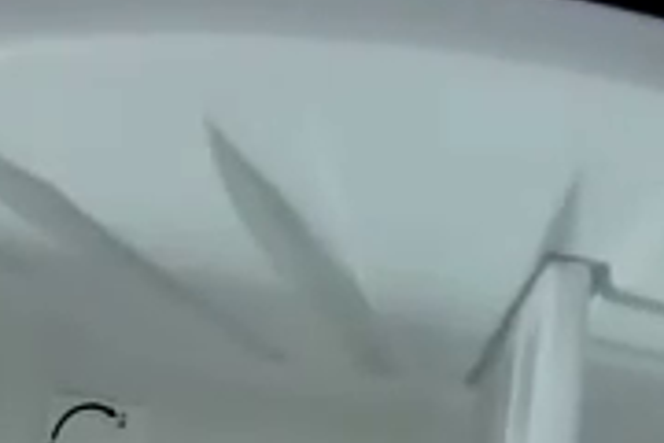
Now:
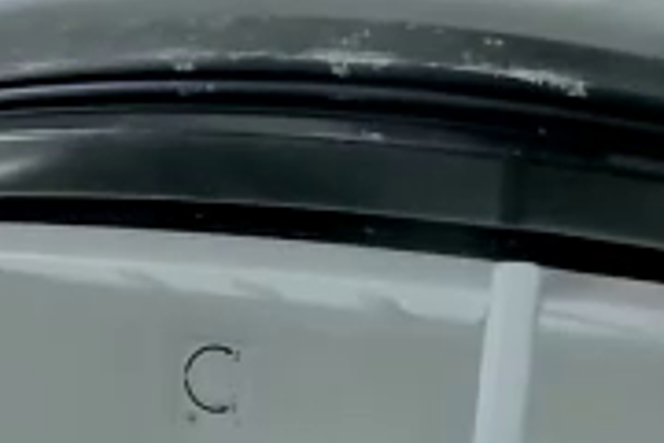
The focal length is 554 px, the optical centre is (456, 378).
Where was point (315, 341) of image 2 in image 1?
[234, 402]
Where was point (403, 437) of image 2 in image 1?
out of view
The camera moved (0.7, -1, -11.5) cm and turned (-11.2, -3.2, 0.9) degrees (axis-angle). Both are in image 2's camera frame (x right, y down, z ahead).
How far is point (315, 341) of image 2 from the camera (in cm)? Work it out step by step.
Same point in image 1: (234, 402)
Lens distortion: too large to triangulate
Estimated depth ≈ 35.7 cm
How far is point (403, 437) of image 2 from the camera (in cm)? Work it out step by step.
Same point in image 1: out of view, so can't triangulate
Estimated depth ≈ 36.3 cm
